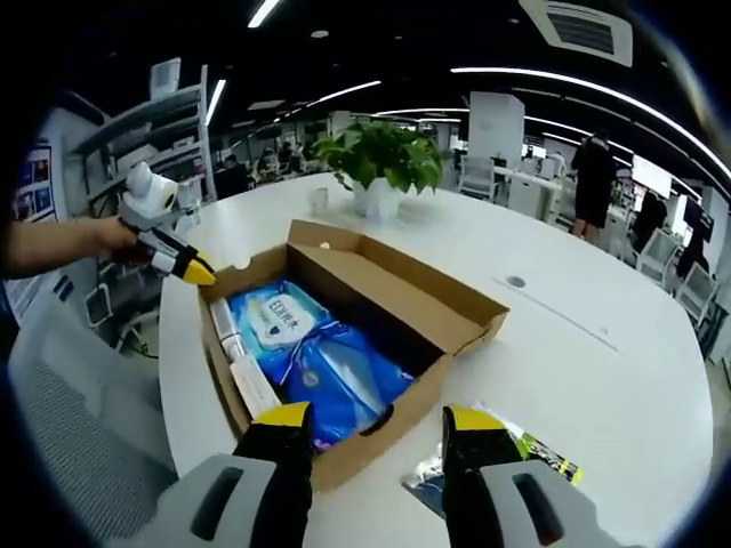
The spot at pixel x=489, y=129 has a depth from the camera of 160.3 in.
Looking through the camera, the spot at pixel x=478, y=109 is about 155.3 in away.
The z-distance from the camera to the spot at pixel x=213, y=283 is 11.1 in.
